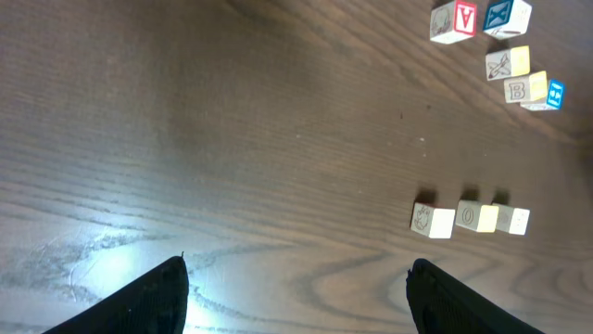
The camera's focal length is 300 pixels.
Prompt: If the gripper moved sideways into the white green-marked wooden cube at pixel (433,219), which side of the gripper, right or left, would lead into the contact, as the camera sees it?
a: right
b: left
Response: a

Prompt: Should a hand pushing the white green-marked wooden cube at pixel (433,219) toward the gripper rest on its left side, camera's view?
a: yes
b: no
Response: b

